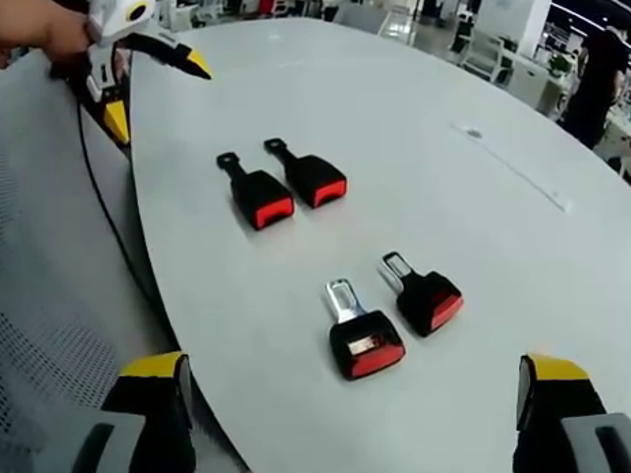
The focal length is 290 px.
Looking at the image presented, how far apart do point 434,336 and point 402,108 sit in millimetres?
519

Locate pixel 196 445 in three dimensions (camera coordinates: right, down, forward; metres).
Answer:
(-0.094, 0.155, 0.162)

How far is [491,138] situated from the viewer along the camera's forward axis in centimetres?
55.9

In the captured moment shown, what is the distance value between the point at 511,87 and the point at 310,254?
4066 millimetres

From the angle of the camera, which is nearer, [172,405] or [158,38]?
[172,405]

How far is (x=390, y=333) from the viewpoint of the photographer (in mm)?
216

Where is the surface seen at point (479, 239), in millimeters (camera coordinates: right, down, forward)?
(208, 3, 328)

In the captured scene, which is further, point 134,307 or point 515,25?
point 515,25

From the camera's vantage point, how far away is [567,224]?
0.38m

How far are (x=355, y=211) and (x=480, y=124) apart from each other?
1.681 ft

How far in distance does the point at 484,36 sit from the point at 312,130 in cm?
401.4

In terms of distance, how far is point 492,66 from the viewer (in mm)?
2792

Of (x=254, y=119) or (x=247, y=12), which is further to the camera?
(x=247, y=12)

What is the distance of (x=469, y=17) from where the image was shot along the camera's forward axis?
3.22m

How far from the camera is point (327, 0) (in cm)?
369.3

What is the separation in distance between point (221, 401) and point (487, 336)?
250 mm

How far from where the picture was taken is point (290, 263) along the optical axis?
28.4 cm

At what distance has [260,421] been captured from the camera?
181 millimetres

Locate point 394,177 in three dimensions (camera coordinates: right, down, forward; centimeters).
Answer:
(11.2, -8.4, 39.6)

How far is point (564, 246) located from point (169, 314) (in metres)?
0.55

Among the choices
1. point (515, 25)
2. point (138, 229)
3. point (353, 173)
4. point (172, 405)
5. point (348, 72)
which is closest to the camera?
point (172, 405)

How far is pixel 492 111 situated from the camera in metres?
0.69

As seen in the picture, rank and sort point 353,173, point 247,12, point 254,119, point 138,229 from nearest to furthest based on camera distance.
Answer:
1. point 138,229
2. point 353,173
3. point 254,119
4. point 247,12
